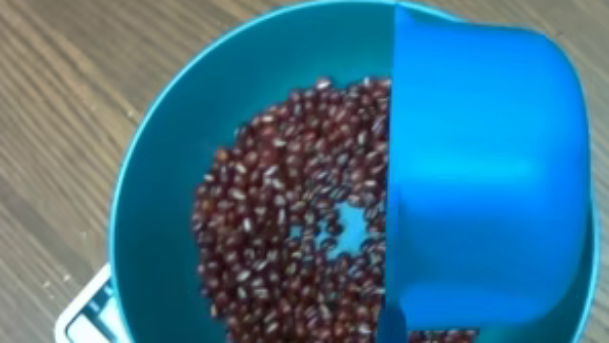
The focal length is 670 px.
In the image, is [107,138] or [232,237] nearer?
[232,237]

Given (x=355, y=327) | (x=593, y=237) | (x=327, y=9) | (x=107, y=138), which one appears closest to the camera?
(x=593, y=237)

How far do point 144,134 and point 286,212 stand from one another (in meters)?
0.064

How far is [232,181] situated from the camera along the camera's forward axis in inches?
11.01

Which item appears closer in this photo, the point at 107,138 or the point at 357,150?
the point at 357,150

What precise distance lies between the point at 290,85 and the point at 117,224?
0.088 metres

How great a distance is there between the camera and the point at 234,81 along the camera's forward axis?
26.3cm

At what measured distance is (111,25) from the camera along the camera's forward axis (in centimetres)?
36.7

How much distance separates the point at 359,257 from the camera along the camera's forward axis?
269 mm

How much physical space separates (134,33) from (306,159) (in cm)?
14.1

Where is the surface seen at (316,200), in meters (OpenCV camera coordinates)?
(0.006, 0.012, 0.274)

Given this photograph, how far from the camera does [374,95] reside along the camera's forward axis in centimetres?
27.5

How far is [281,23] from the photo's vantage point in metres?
0.246

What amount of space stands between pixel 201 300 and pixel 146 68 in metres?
0.140

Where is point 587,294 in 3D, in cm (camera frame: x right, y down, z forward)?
(9.2, 4.0, 20.4)

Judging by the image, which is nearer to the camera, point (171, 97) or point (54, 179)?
point (171, 97)

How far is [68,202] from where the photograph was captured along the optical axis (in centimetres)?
35.7

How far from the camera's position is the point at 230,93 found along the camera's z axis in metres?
0.267

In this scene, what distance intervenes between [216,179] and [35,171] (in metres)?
0.130

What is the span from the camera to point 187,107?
0.256 meters

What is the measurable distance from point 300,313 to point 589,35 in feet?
0.645

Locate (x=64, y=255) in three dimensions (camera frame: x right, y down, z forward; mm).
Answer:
(-118, 43, 354)

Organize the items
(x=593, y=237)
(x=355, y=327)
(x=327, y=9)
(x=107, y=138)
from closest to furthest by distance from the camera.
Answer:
1. (x=593, y=237)
2. (x=327, y=9)
3. (x=355, y=327)
4. (x=107, y=138)
